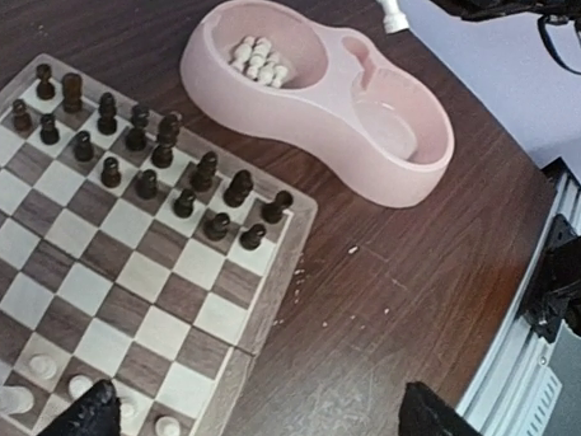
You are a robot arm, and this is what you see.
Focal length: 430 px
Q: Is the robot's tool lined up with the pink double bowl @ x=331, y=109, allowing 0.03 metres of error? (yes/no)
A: No.
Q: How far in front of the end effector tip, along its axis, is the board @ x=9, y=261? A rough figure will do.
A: Around 0.15 metres.
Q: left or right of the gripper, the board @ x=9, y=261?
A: Left.
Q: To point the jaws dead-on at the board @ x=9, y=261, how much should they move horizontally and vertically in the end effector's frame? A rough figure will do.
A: 0.17 metres to the left; 0.07 metres down.
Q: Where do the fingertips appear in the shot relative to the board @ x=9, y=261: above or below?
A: Below.
